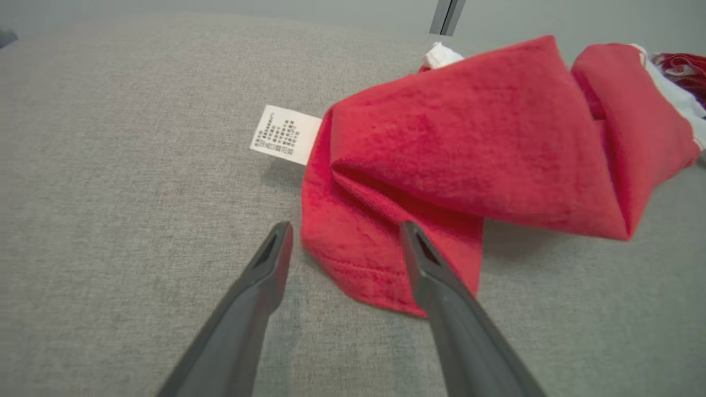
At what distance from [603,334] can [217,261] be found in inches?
8.15

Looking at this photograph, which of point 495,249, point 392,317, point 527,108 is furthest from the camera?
point 495,249

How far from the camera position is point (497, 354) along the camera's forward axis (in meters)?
0.057

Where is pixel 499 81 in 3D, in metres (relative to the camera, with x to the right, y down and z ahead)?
(0.059, -0.052, 0.107)

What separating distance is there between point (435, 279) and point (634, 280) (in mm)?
173

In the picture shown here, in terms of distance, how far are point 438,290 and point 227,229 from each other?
0.112 meters

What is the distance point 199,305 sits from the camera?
0.398 feet

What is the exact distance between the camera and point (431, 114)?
0.372 feet

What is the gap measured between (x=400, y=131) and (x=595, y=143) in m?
0.077

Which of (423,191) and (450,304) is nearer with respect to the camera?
(450,304)

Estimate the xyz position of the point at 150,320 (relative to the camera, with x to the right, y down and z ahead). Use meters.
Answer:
(-0.090, 0.048, 0.116)

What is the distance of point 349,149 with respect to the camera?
4.72 inches

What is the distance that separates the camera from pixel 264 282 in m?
0.076

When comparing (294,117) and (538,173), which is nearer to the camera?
(538,173)

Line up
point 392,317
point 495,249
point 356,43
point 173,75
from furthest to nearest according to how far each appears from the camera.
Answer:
point 356,43 > point 173,75 > point 495,249 > point 392,317

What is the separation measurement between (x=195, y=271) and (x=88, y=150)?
0.112 m

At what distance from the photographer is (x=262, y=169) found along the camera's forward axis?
6.46 inches

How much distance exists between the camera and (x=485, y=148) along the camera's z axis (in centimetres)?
11.1

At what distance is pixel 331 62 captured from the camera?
25.5 centimetres

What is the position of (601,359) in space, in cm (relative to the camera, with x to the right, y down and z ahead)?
(12.8, 7.7, 13.3)

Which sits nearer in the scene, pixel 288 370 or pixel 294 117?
pixel 288 370

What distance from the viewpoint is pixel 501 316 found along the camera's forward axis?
0.139 meters

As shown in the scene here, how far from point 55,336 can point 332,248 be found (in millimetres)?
124
